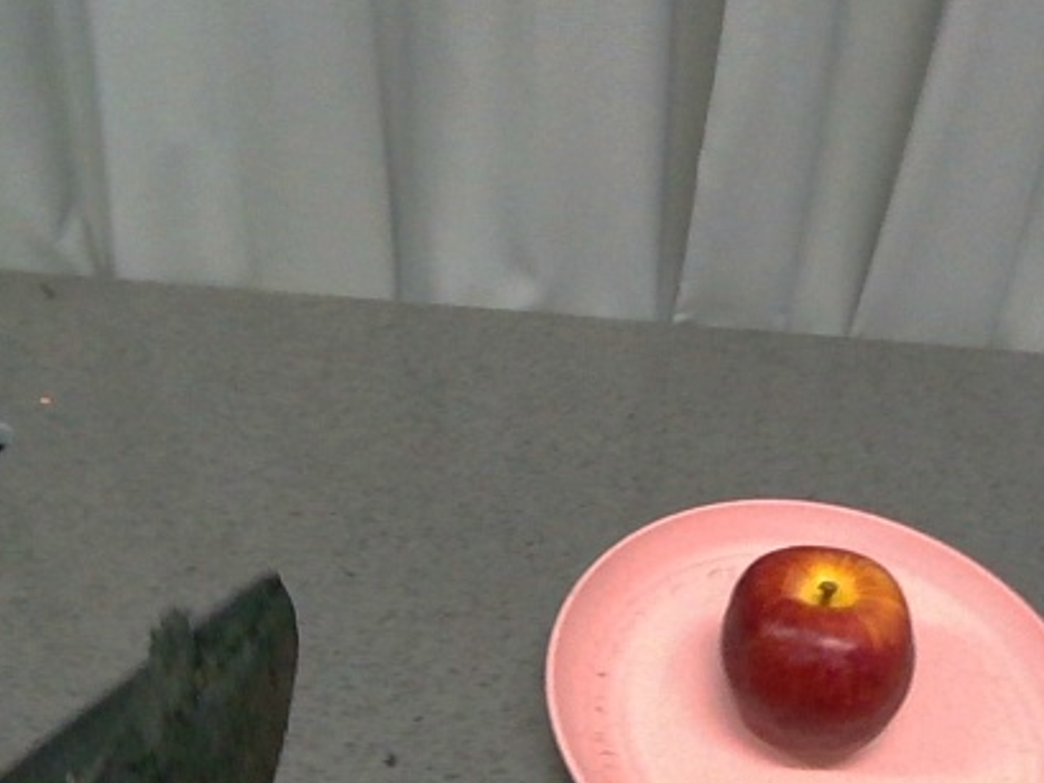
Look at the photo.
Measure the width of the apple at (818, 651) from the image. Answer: To grasp the apple at (818, 651), the gripper must open about 0.072 m.
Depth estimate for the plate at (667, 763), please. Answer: Relative to the camera, the plate at (667, 763) sits at a depth of 0.411 m.
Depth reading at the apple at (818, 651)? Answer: The apple at (818, 651) has a depth from the camera of 0.381 m.
